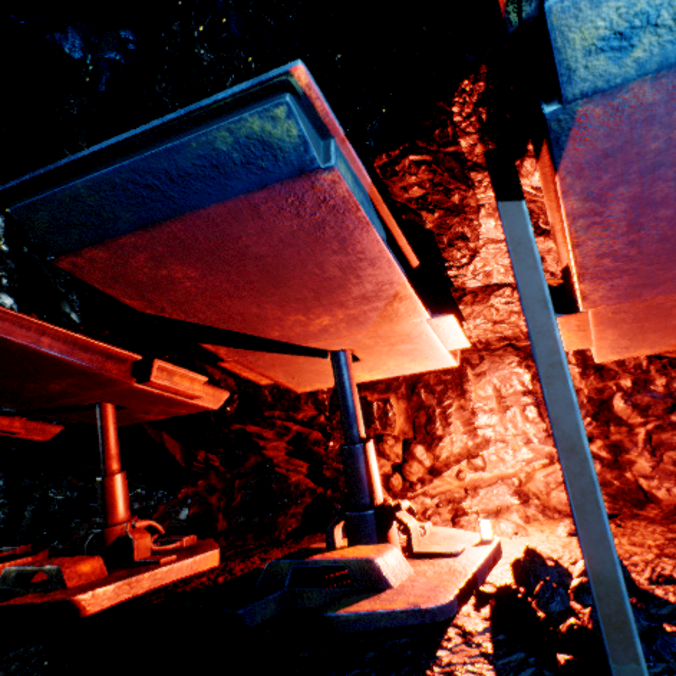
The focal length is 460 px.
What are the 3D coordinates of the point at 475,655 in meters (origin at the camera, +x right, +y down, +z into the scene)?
(0.57, 1.29, 2.00)

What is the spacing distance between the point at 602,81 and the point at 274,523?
20.3 feet

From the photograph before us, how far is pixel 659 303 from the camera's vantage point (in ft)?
8.11

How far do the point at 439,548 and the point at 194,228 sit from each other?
2.67 metres

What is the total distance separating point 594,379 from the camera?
4.73 metres

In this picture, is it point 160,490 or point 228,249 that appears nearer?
point 228,249

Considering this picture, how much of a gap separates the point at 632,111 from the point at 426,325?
1.98 m

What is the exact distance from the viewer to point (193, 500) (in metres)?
7.15

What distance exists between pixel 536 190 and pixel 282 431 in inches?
206

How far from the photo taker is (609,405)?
4.73 metres

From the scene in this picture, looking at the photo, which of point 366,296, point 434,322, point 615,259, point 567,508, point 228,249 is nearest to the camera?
point 615,259

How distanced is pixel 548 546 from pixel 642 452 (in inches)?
72.6

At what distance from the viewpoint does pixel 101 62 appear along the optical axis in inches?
111

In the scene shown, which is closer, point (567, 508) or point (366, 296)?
point (366, 296)

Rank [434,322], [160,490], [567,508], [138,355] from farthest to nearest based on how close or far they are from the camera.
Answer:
[160,490] → [567,508] → [138,355] → [434,322]

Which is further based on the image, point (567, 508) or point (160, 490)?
point (160, 490)

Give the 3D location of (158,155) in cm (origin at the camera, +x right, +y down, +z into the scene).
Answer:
(-76, -79, 195)

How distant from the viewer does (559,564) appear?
267 centimetres

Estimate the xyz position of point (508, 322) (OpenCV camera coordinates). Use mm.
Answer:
(1881, -190, 4929)

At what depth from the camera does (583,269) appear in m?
2.16

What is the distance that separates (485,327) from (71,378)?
13.3 ft

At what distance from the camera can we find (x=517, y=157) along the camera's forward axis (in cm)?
188

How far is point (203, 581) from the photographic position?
394 cm
